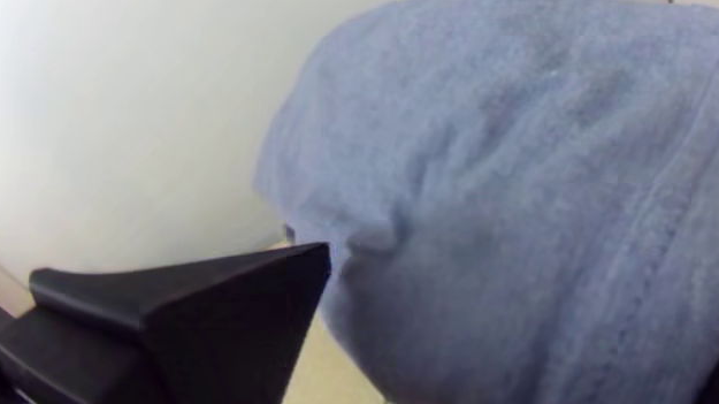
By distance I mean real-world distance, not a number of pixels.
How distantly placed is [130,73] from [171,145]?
0.136 m

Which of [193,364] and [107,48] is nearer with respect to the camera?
[193,364]

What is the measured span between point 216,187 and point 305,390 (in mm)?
385

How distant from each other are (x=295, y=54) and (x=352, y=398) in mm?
401

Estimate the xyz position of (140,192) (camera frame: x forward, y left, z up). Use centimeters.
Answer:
(64.9, 40.5, 0.4)

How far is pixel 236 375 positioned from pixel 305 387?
33.2 centimetres

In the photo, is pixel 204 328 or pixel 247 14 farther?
pixel 247 14

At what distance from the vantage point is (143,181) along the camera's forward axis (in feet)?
2.065

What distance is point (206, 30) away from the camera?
0.450 m

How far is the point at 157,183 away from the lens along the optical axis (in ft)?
2.073

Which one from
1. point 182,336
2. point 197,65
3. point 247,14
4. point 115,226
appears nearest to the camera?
point 182,336

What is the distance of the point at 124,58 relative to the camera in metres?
0.468

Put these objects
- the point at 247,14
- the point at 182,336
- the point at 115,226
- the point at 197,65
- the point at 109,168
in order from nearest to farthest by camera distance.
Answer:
1. the point at 182,336
2. the point at 247,14
3. the point at 197,65
4. the point at 109,168
5. the point at 115,226

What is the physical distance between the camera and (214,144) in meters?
0.576

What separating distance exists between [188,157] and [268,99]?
0.180 m

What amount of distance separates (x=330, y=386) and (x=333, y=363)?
24 mm

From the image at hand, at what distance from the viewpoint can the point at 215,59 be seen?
479 millimetres

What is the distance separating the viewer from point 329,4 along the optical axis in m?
0.431

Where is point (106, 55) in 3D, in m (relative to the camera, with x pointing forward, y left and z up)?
(0.463, 0.382, 0.191)

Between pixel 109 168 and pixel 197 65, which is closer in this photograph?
pixel 197 65

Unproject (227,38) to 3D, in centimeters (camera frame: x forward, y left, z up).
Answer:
(46.0, 17.8, 20.1)

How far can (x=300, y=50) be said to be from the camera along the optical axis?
0.475 m

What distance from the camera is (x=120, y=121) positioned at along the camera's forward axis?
1.780ft
